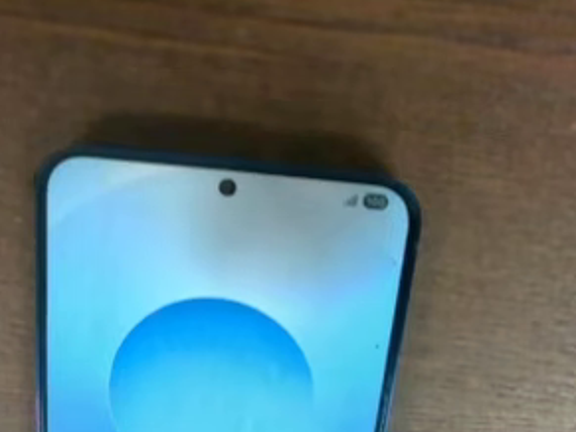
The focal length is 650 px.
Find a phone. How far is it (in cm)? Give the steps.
Position in the image: (224, 268)
Edge pixels: (40, 399), (388, 399)
Apparent span = 388 − 40 = 348 px
Actual span ≈ 7.6 cm
Depth = focal length × actual span / apparent span = 650 × 7.6 / 348 = 14.2 cm
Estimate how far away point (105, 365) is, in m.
0.138
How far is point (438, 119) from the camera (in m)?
0.130
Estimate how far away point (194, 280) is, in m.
0.132
